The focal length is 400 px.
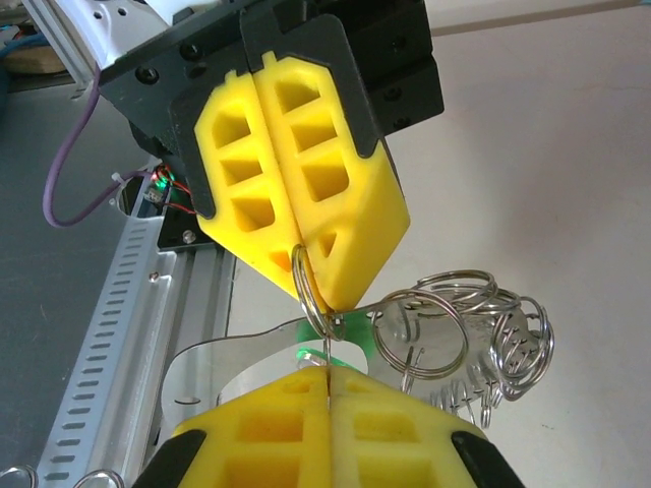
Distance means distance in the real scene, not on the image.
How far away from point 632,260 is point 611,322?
6.5 cm

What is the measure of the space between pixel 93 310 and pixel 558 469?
388 mm

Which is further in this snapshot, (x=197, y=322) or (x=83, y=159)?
(x=83, y=159)

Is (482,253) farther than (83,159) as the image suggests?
No

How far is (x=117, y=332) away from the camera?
350 mm

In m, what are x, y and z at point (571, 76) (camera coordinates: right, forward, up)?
(0.305, 0.487, 0.206)

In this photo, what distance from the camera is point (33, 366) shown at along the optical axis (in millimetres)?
340

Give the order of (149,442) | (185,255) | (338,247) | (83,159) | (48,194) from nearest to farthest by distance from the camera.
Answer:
(338,247) → (149,442) → (48,194) → (185,255) → (83,159)

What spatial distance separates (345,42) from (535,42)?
577mm

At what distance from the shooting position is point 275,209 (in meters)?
0.098

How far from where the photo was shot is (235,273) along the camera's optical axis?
372 mm

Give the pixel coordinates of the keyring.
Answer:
(307, 290)

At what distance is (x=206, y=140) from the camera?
0.106 m

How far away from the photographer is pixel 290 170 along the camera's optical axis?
0.098m

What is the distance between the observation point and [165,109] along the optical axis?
130mm

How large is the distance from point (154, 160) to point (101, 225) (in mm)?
108

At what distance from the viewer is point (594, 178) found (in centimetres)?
38.2

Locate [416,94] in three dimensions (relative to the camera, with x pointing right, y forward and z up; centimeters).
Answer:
(3.3, 14.3, 5.4)
